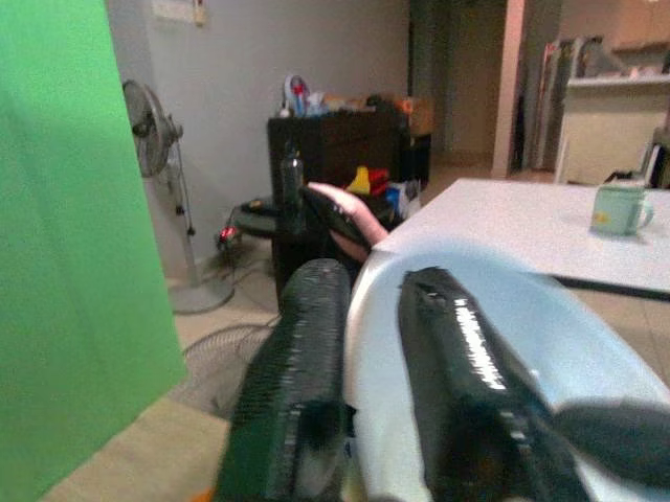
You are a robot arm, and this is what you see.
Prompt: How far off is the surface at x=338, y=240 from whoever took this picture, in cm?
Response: Approx. 135.0 centimetres

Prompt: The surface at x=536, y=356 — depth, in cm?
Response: Approx. 21.2 centimetres

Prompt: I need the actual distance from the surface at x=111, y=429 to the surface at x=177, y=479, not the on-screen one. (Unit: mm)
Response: Approx. 83 millimetres

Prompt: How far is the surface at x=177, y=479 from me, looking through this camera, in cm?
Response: Approx. 34.1 centimetres

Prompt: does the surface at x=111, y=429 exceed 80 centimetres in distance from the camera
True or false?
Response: False

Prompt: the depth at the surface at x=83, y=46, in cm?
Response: Approx. 30.5 centimetres

